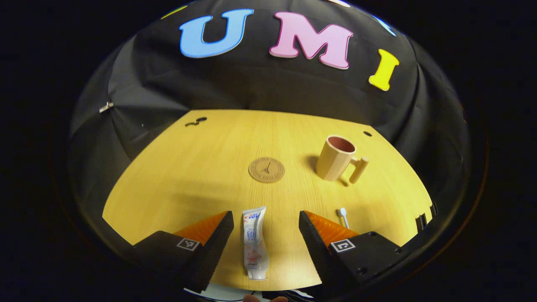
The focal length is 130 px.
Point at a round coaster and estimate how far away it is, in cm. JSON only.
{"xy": [266, 169], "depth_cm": 34.7}
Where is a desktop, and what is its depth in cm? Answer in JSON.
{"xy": [188, 175], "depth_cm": 29.4}
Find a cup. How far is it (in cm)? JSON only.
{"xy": [337, 158], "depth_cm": 27.1}
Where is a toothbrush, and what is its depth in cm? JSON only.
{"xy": [343, 214], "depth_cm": 22.9}
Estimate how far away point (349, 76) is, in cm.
42.7
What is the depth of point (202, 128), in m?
0.483
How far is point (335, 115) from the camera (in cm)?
62.4
